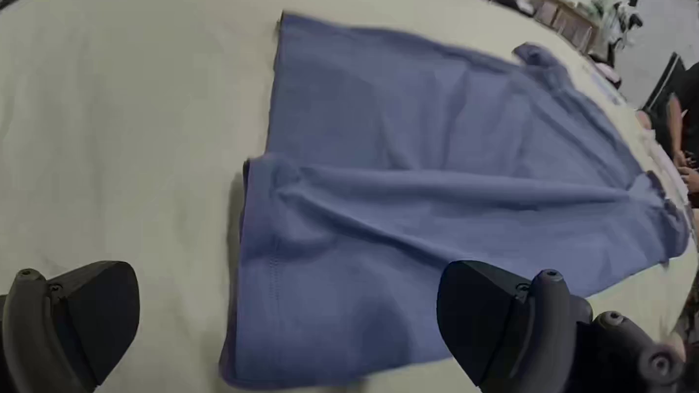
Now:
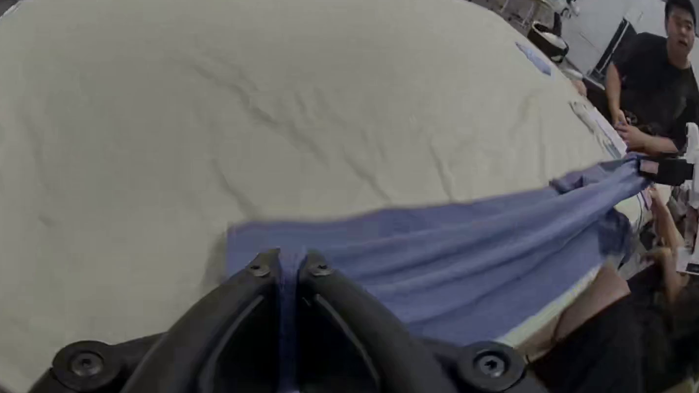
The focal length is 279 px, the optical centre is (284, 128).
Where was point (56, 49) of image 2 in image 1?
[68, 25]
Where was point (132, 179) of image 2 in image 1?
[95, 186]
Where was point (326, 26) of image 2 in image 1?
[386, 23]
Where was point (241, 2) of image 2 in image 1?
out of view
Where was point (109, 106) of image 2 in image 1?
[99, 87]
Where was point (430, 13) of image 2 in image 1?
[497, 26]
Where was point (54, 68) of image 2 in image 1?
[57, 43]
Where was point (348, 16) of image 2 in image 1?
[411, 16]
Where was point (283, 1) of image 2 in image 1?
out of view
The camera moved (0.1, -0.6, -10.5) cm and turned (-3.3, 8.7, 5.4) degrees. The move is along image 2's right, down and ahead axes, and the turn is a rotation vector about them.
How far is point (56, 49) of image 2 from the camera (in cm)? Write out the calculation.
In image 1: (68, 25)
Lens distortion: too large to triangulate
Depth ≈ 37.7 cm
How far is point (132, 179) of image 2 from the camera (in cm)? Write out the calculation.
In image 1: (95, 186)
Lens distortion: too large to triangulate
Depth ≈ 24.6 cm
